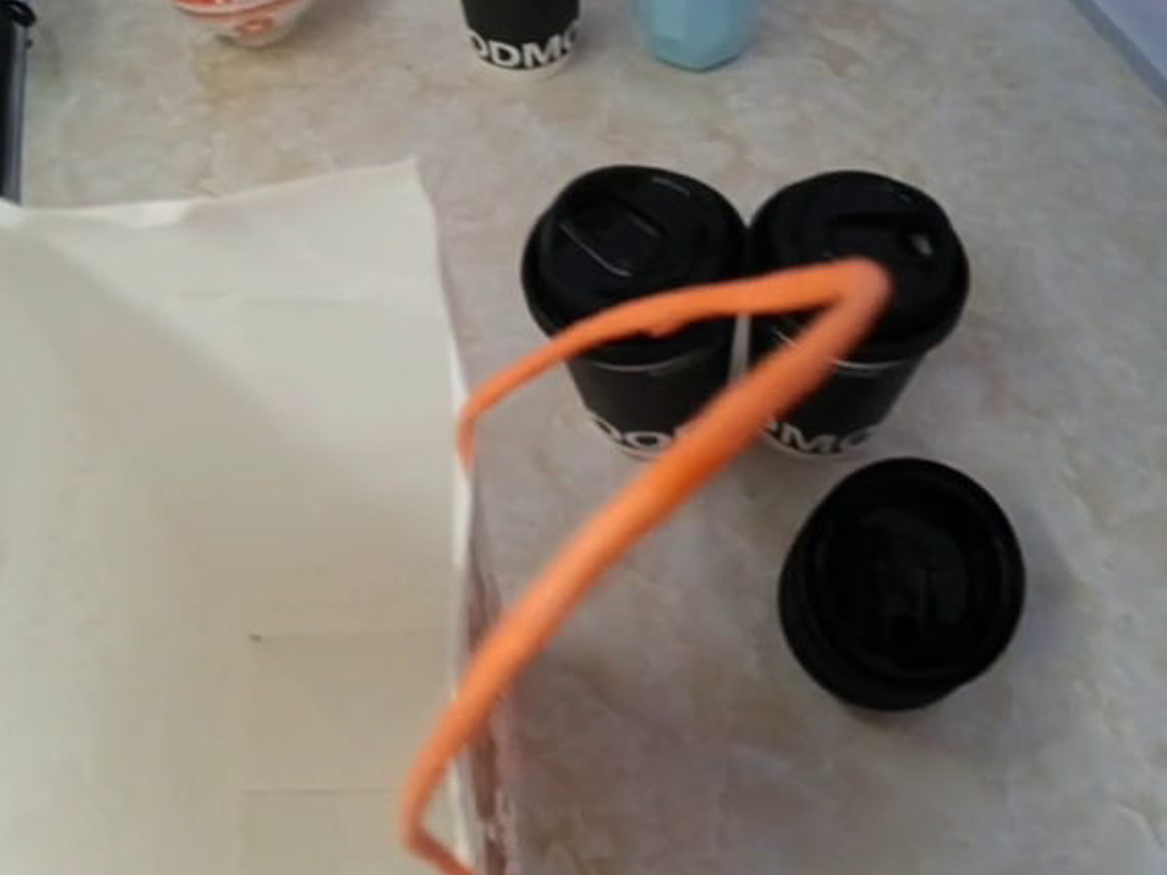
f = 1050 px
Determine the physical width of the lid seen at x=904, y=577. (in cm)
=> 9.6
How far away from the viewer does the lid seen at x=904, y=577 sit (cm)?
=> 39.4
